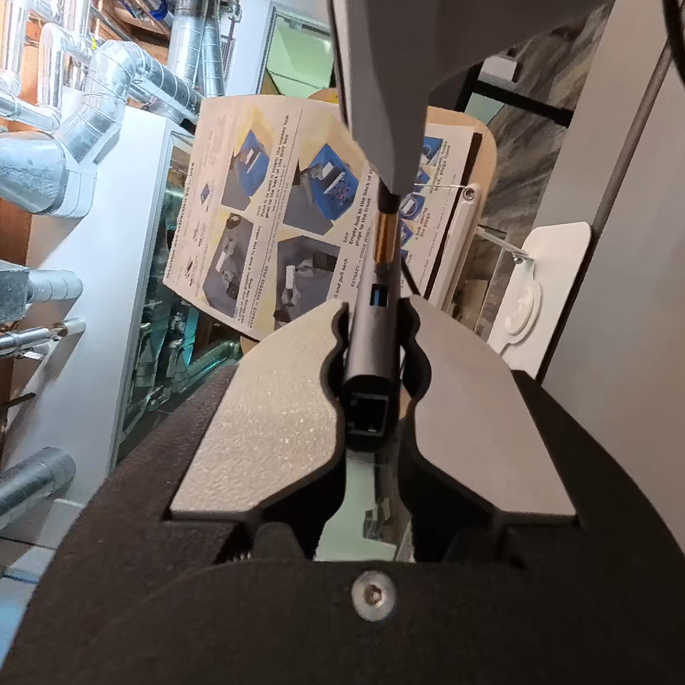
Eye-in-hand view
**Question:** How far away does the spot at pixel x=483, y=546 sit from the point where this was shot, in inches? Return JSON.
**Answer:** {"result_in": 2.3}

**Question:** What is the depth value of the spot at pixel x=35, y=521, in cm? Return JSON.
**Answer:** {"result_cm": 313.1}

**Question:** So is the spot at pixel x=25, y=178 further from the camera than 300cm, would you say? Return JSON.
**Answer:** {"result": false}

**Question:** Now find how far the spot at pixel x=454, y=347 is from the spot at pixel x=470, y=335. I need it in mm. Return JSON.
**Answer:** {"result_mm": 8}

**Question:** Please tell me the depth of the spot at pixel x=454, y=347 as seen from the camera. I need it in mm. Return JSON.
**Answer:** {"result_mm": 99}

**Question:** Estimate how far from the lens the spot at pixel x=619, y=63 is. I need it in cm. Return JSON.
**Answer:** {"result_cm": 39.5}

